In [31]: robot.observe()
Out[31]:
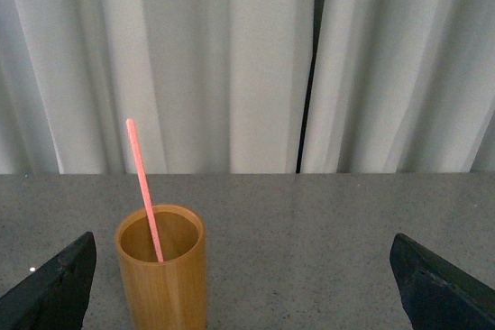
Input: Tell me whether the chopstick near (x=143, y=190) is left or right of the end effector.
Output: left
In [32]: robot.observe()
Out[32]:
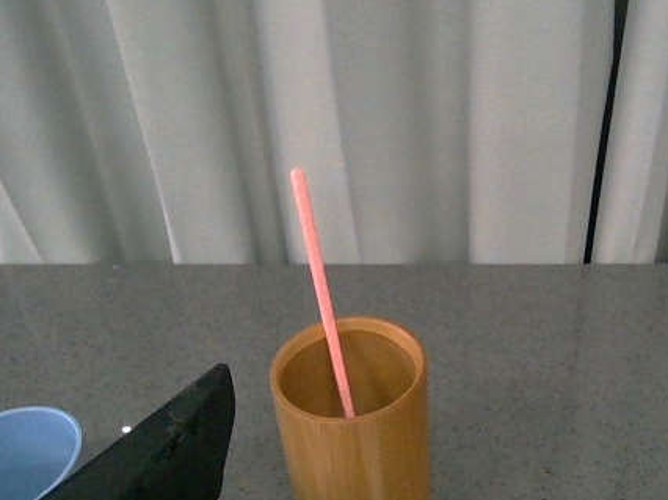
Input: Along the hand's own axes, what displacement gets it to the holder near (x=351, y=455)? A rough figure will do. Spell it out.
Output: left by four centimetres; down by seventeen centimetres; forward by thirteen centimetres
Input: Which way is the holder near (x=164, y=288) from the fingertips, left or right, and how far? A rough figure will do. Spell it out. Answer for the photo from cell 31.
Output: left by four centimetres
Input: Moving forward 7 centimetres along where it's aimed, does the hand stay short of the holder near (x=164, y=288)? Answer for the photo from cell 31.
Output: yes
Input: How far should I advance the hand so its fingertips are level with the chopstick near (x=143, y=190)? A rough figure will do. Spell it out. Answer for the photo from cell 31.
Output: twenty-one centimetres
